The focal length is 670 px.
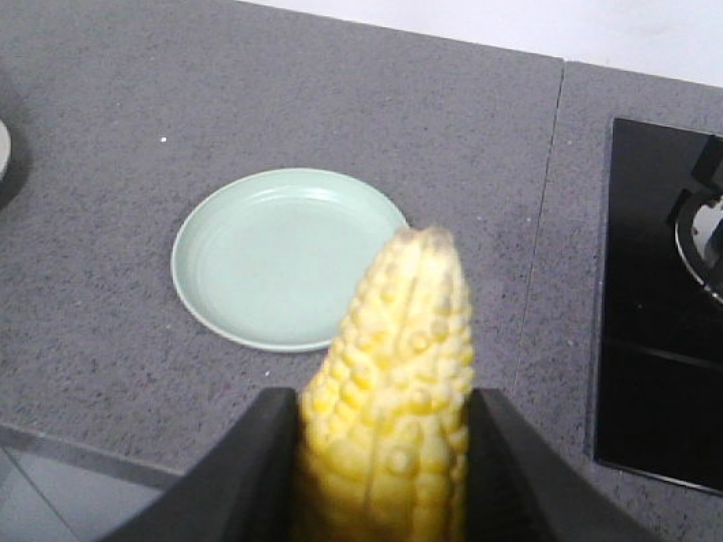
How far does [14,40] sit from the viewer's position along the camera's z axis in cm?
79.6

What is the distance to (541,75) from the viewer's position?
78.1 cm

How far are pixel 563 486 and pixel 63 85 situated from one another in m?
0.78

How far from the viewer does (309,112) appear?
2.372 feet

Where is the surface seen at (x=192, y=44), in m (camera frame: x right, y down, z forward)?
(-0.198, -0.267, 0.803)

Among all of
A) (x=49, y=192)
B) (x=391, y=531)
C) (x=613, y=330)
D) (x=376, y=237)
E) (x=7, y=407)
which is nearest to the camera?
(x=391, y=531)

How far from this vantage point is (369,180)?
0.66m

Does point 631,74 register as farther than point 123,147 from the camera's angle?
Yes

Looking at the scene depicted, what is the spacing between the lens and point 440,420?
104 mm

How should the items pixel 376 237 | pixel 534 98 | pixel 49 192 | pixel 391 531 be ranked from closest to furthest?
pixel 391 531
pixel 376 237
pixel 49 192
pixel 534 98

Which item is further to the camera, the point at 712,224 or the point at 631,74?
the point at 631,74

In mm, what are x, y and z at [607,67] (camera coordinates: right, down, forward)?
(293, -242, 796)

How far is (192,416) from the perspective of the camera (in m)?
0.49

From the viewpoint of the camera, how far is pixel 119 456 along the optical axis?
46.9cm

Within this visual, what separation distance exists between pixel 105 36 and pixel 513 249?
54.9 cm

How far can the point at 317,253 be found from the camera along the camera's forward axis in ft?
1.91

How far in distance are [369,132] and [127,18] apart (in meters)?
0.36

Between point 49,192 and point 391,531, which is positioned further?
point 49,192

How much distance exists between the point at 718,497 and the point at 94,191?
1.868ft

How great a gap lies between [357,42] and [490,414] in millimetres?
773

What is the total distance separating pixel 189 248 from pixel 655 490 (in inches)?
15.63

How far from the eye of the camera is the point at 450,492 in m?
0.10

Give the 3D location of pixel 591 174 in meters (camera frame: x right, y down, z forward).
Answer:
(0.231, -0.096, 0.670)
